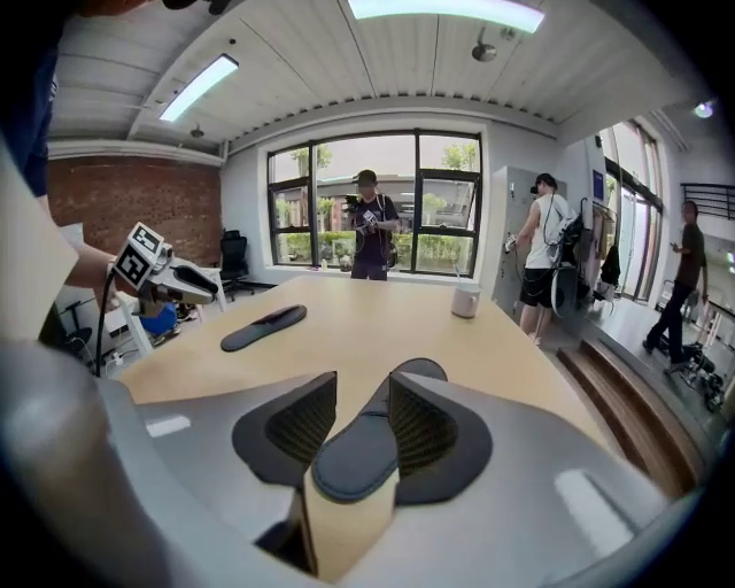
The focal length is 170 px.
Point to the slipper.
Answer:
(357, 454)

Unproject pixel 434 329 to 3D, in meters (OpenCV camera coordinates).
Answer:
(0.190, 0.117, 0.452)

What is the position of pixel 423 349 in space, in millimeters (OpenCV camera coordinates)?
(130, 144, 369)

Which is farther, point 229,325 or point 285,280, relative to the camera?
point 285,280

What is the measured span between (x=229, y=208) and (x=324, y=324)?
3.527 meters

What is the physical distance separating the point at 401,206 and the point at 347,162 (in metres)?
1.056

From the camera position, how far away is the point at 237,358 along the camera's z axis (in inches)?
12.19

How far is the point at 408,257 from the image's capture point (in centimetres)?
250.7

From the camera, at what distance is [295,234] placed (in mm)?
2780

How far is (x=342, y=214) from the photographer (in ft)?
8.217

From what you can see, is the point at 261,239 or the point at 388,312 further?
the point at 261,239

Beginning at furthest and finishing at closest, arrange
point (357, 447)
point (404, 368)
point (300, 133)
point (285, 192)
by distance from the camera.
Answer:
point (285, 192)
point (300, 133)
point (404, 368)
point (357, 447)

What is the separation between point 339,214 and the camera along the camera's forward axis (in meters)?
2.516

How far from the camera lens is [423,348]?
0.374 meters

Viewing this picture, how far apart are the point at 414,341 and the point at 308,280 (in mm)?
649

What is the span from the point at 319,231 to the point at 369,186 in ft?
4.876

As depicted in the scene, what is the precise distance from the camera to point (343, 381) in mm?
284

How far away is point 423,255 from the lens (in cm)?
247.7
